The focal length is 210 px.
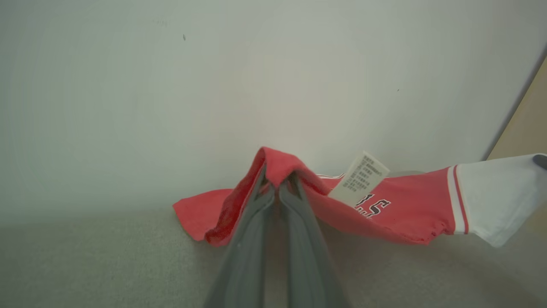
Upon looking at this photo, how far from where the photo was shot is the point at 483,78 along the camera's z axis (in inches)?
29.37

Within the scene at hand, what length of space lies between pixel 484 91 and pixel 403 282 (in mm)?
972

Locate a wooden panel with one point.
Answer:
(527,124)

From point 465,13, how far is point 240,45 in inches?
27.55

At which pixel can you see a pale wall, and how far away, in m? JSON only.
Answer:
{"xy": [256, 86], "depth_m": 0.425}

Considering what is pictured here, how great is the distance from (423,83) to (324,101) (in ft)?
1.209

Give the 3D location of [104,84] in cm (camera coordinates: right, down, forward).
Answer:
(-27.7, -12.8, 32.4)

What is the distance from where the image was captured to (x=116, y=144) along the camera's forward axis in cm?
37.0

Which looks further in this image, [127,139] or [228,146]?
[228,146]

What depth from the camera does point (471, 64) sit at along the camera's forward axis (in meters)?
0.679

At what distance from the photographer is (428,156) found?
81.6cm

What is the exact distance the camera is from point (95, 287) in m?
0.194

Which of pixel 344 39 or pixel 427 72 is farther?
pixel 427 72

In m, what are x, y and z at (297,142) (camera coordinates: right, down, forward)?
(0.060, -0.052, 0.528)

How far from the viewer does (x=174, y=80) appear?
36.3 cm

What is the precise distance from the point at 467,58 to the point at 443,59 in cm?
14.0

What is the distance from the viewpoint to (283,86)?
0.449 meters

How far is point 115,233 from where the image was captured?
0.258 m

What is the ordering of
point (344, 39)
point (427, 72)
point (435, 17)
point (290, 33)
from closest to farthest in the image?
point (290, 33) < point (344, 39) < point (435, 17) < point (427, 72)
